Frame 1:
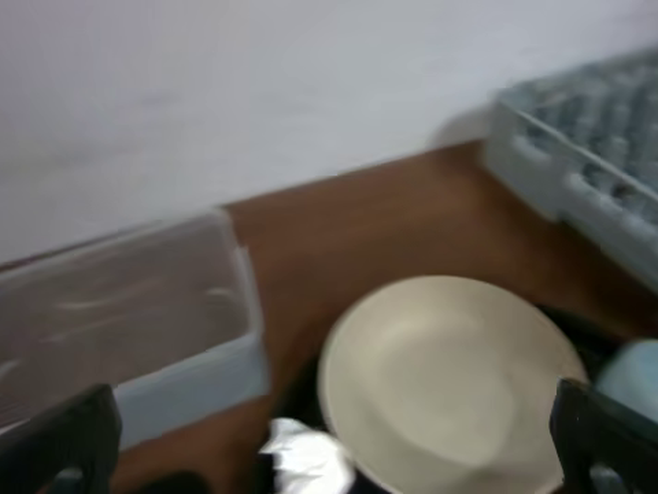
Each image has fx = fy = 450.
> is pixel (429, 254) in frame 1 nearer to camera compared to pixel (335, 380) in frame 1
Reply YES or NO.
NO
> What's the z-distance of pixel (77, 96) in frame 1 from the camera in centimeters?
51.0 cm
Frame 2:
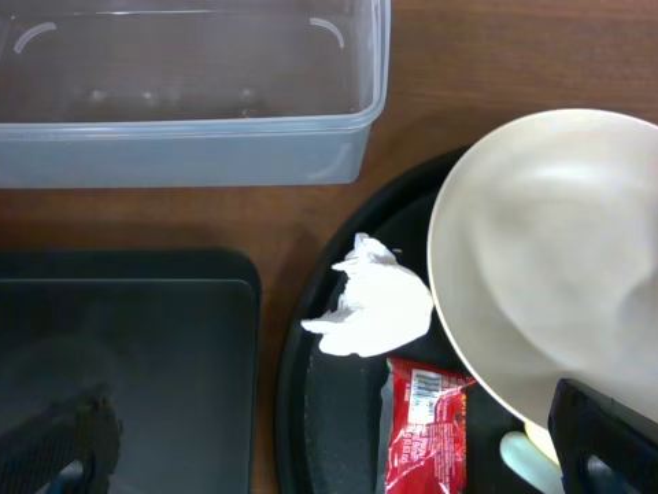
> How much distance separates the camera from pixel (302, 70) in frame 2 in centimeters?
35.9 cm
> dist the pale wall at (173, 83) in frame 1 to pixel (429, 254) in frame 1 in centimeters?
36.3 cm
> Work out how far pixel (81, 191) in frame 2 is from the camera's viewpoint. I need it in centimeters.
33.2 cm
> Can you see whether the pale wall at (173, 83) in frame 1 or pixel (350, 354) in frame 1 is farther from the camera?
The pale wall at (173, 83) in frame 1
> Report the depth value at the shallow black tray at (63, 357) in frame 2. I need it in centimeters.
29.1 cm
